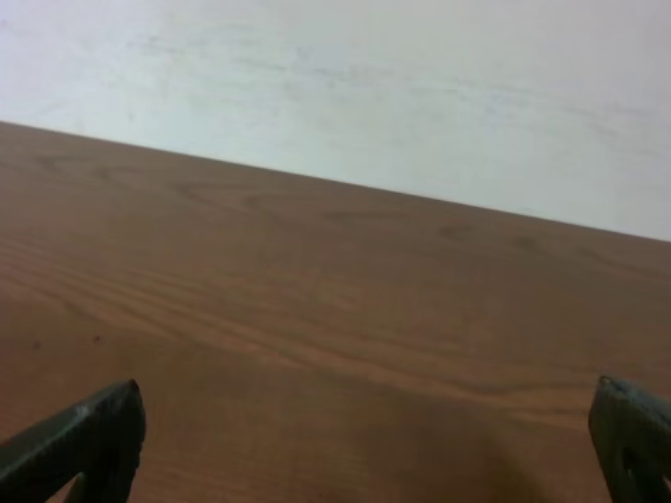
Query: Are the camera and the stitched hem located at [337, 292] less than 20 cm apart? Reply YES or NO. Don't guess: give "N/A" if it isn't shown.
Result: N/A
Query: Locate a pale wall with one point. Don't guess: give "N/A" if it isn't shown.
Result: [410, 84]
